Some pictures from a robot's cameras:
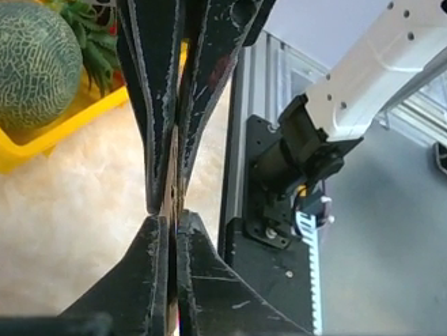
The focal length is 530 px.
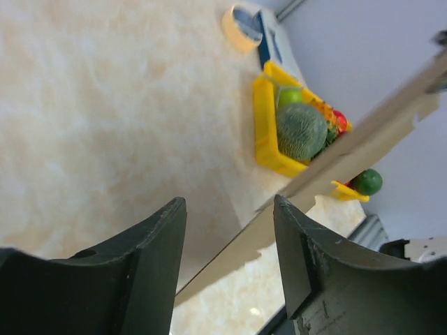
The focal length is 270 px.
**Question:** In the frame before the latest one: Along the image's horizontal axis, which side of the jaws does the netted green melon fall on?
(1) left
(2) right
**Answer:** 1

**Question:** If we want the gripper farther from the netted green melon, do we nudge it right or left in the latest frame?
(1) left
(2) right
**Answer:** 1

